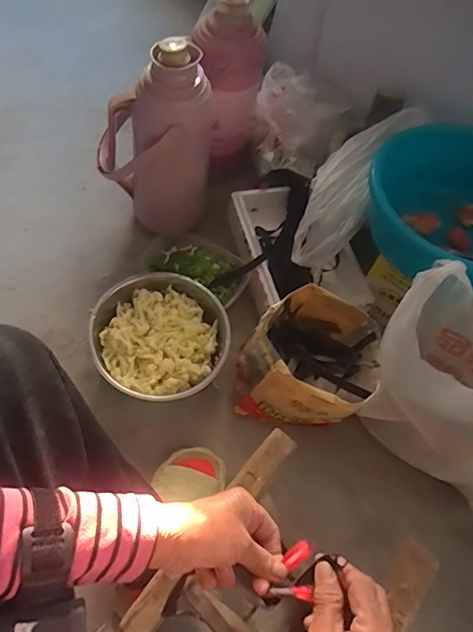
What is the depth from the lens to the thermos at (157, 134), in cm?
88.7
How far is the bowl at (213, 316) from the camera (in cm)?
87.7
